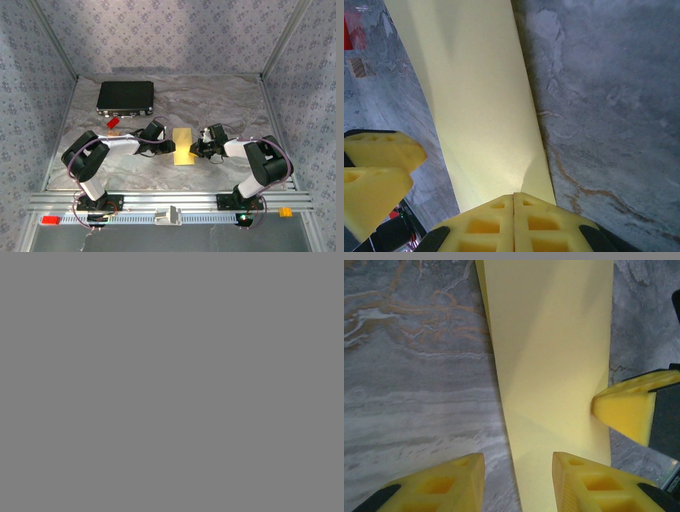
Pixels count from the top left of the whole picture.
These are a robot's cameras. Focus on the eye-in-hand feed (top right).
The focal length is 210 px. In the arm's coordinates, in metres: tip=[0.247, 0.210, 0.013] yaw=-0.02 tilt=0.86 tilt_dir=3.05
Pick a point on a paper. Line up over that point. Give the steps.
Paper: at (475, 105)
Spot straight below the gripper: (518, 201)
Gap right in the image ≈ -0.026 m
Gap up in the image ≈ 0.041 m
Image right, in the arm's axes = (cos(yaw), sin(yaw)) = (cos(-0.02), sin(-0.02)) = (1.000, -0.020)
Image up, in the arm's axes = (-sin(yaw), cos(yaw)) = (0.020, 1.000)
Move = gap right × image right + gap up × image up = -0.026 × (1.000, -0.020) + 0.041 × (0.020, 1.000) = (-0.025, 0.042) m
New position = tip + move = (0.247, 0.210) + (-0.025, 0.042) = (0.222, 0.252) m
Length of the move = √((-0.025)² + 0.042²) = 0.049 m
Lined up before the move (within 0.02 m)? 0.049 ≥ 0.02, so no
